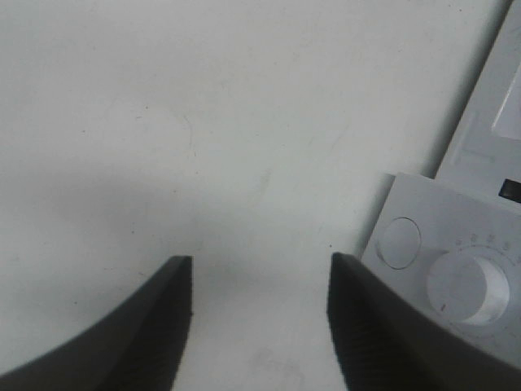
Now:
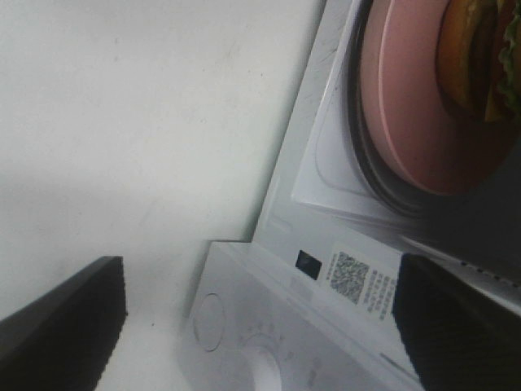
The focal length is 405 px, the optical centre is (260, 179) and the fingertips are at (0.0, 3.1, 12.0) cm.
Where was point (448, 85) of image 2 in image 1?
out of view
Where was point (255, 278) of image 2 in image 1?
[464, 196]
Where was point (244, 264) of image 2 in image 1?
[446, 186]
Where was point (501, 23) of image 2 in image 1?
out of view
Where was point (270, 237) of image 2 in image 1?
[461, 170]
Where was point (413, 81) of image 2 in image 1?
out of view
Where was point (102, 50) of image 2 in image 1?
out of view
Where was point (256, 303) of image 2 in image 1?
[468, 218]
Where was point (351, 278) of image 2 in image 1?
out of view
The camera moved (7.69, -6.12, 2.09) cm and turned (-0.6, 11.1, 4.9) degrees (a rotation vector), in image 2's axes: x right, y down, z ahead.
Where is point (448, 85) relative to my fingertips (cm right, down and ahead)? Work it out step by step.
In image 1: out of view, so can't triangulate
Estimated depth ≈ 31.6 cm
Right of the camera ≈ 14.5 cm
Down from the camera ≈ -7.3 cm
Offset = (right, down, depth) - fingertips = (14.5, -7.3, 31.6) - (0.0, 3.1, 12.0) = (14.5, -10.4, 19.6) cm
Is that point where the fingertips would close? no
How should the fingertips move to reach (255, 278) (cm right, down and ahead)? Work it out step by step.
In image 1: (464, 196)
Lens distortion: small
With the camera's turn undone = (464, 196) rotated by (0.6, -11.1, -4.9) degrees = (374, 178)
Disparity in x = 374 - 255 = 119 px
Pixels from centre = 374 - 260 = 114 px
Depth = (focal length * move right - pixels from centre * move ahead) / disparity = (405 * 7.69 - 114 * 2.09) / 119 = (3114.45 - 238.26) / 119 = 2876.19 / 119 = 24.2 cm
Right of the camera = (x - centre x) * depth / focal length = (255 - 260) * 24.2 / 405 = -0.3 cm
Down from the camera = (y - centre y) * depth / focal length = (278 - 179) * 24.2 / 405 = 5.9 cm
Offset = (right, down, depth) - fingertips = (-0.3, 5.9, 24.2) - (0.0, 3.1, 12.0) = (-0.3, 2.8, 12.2) cm
Is that point where the fingertips would close? no
